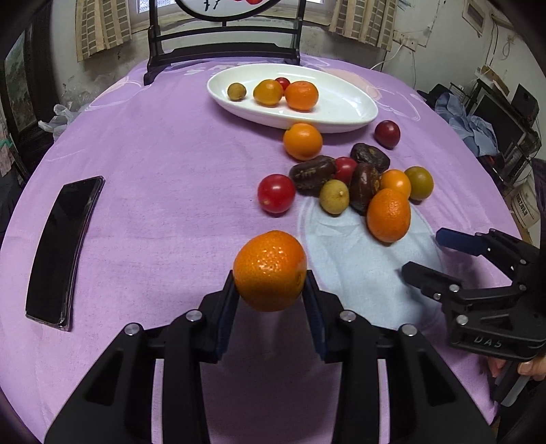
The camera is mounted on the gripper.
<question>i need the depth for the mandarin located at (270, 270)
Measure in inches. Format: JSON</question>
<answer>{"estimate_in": 3.7}</answer>
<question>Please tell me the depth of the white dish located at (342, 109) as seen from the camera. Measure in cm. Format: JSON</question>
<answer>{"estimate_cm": 28.0}</answer>
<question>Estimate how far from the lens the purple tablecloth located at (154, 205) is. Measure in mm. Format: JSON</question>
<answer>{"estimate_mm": 160}</answer>
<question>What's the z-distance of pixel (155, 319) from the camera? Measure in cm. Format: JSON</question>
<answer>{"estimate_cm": 11.3}</answer>
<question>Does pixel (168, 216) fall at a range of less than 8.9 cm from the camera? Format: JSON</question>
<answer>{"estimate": false}</answer>
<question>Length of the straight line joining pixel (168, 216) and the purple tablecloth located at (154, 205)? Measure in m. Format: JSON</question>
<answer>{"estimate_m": 0.021}</answer>
